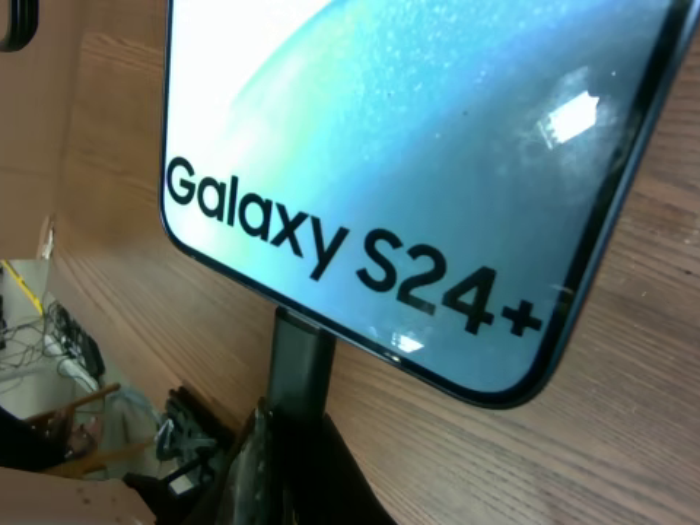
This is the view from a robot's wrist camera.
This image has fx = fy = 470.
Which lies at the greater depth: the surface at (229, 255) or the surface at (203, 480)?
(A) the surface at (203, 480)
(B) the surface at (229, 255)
(A)
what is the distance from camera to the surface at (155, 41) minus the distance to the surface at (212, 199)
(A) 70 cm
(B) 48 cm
(B)
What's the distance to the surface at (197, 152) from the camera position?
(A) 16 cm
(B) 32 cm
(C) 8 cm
(C)
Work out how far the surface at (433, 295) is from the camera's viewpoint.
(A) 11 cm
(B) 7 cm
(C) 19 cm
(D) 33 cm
(B)
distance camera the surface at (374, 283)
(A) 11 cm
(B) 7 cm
(B)
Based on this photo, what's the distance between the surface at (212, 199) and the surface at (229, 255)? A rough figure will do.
1 cm
